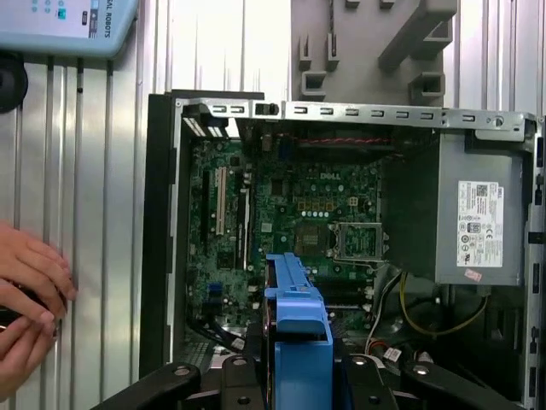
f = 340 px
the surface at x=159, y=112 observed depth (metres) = 0.284
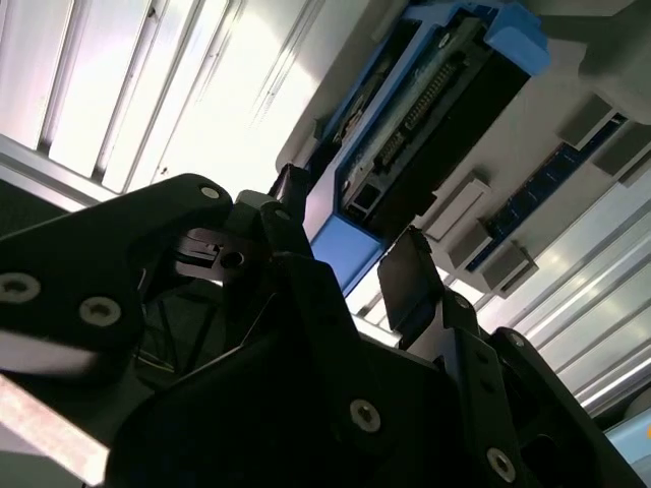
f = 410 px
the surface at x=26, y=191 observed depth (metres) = 0.312
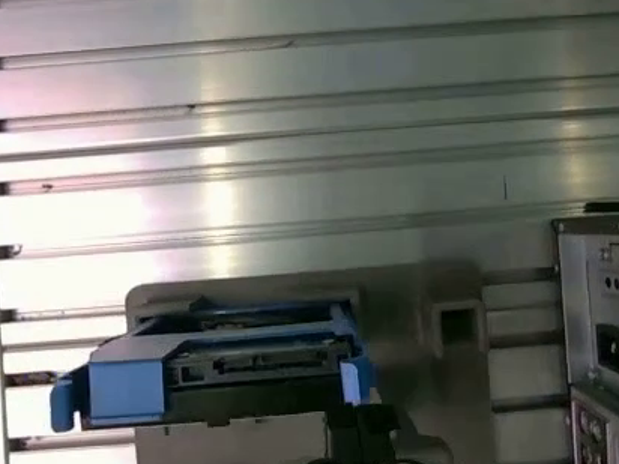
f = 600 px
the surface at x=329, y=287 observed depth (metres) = 0.369
